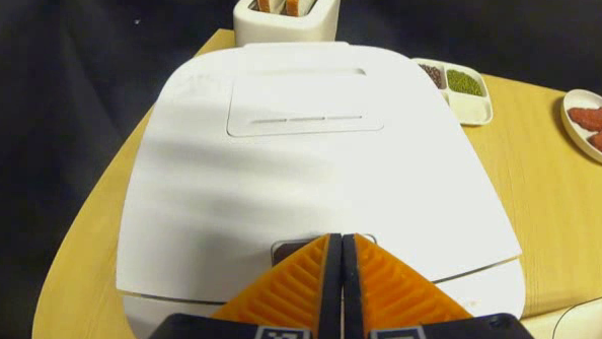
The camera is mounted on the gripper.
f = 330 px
Operator: From this vantage point, how far off is the spot at (396, 160) in cm? No need to be exact.
Robot: The camera sees the spot at (396, 160) at a depth of 22 cm.
Operator: What's the distance to the spot at (257, 151) from the camera position in cm? No need to be exact.
Robot: In this image, the depth of the spot at (257, 151) is roughly 23 cm.
Operator: How far does the camera sit from the spot at (529, 316) in cm? No need to be exact.
Robot: The spot at (529, 316) sits 28 cm from the camera.
Operator: Need depth of the spot at (150, 204) from the camera. Give it in cm. No need to be exact.
Robot: The camera is separated from the spot at (150, 204) by 20 cm.
Operator: What's the depth of the spot at (236, 335) in this frame in cm? No need to be exact.
Robot: The depth of the spot at (236, 335) is 8 cm.
